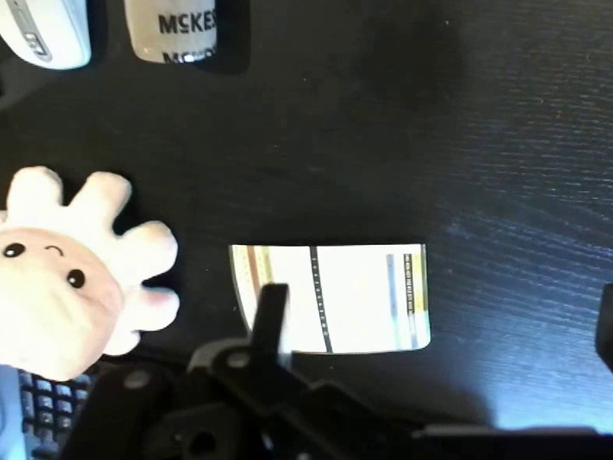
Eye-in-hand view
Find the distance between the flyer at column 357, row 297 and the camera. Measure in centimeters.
Roughly 43.5 centimeters.
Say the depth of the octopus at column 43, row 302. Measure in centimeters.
About 39.5 centimeters.
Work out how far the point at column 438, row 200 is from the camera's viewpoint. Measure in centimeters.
I'd estimate 39.6 centimeters.
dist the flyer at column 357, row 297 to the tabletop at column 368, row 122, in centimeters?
The distance is about 13.4 centimeters.
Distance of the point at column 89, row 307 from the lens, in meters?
Roughly 0.411 meters.
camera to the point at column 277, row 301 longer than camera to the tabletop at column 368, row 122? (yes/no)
no
